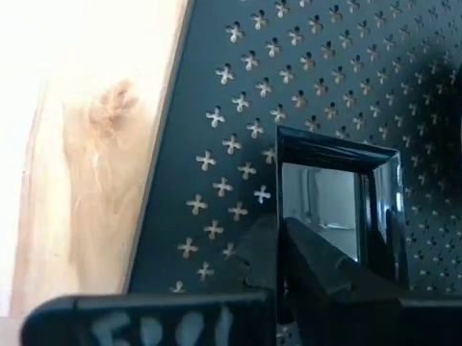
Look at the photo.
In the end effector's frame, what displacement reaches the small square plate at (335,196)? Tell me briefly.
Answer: 2.4 cm to the right, 0.2 cm up and 2.6 cm forward in the hand's frame.
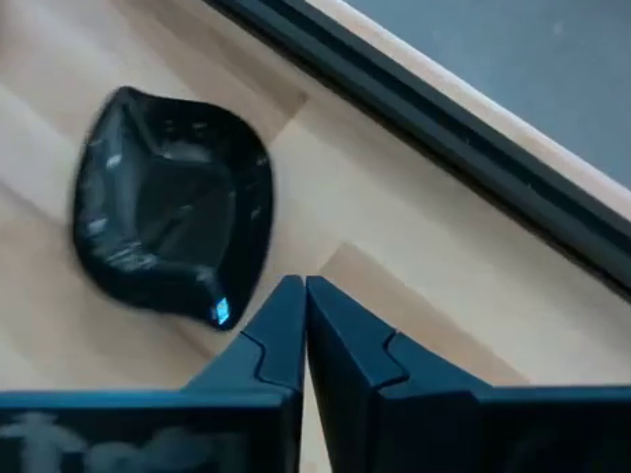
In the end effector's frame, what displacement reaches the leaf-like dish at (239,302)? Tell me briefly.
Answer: 2.3 cm to the left, 3.4 cm down and 5.6 cm forward in the hand's frame.
